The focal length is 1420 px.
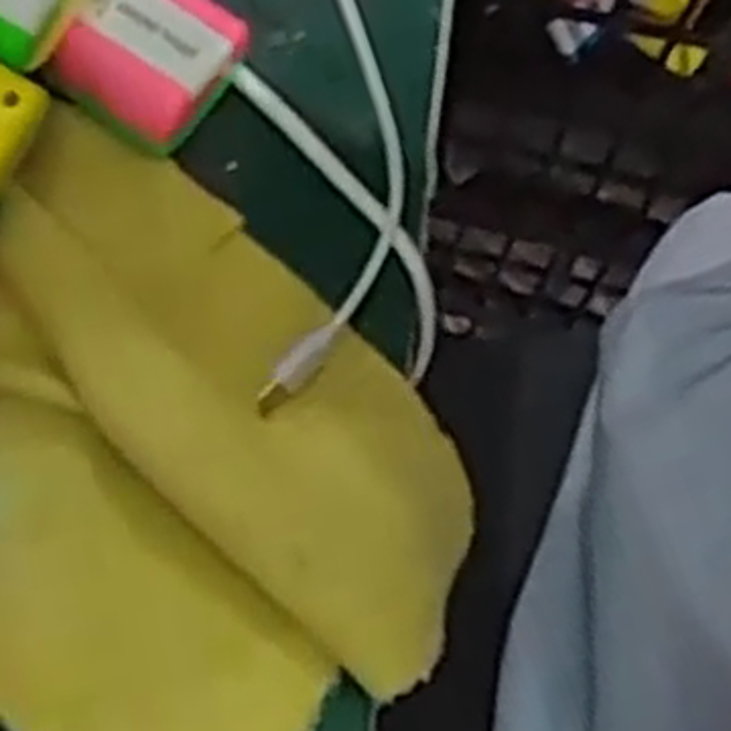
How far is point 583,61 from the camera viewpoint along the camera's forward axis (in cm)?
64.7

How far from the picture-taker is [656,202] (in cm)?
76.2

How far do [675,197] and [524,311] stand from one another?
0.20 meters

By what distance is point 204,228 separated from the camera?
0.39 metres

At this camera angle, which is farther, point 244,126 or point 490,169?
point 490,169

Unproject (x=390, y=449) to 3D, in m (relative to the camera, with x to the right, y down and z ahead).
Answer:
(0.006, 0.021, 0.371)

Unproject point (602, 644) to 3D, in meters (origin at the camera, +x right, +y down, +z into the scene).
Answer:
(0.071, 0.083, 0.455)

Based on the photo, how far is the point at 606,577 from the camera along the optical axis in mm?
452

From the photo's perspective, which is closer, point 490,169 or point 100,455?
point 100,455

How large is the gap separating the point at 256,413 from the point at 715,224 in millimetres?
191

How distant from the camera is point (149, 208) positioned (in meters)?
0.39

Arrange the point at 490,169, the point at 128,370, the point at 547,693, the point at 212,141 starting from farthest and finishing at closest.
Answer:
1. the point at 490,169
2. the point at 547,693
3. the point at 212,141
4. the point at 128,370

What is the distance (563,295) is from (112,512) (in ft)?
1.89

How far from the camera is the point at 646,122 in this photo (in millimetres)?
670

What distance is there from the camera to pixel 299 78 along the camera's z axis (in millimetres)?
420

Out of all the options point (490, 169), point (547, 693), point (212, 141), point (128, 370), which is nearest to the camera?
point (128, 370)

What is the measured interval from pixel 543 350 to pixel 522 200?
0.17 metres

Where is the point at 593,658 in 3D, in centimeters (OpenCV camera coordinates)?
(6.9, 8.8, 45.7)

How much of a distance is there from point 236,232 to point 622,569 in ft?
0.52

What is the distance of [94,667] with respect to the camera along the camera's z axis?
0.34m

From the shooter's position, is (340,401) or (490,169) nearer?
(340,401)

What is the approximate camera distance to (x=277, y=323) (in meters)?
0.39

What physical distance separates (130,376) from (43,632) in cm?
6.3
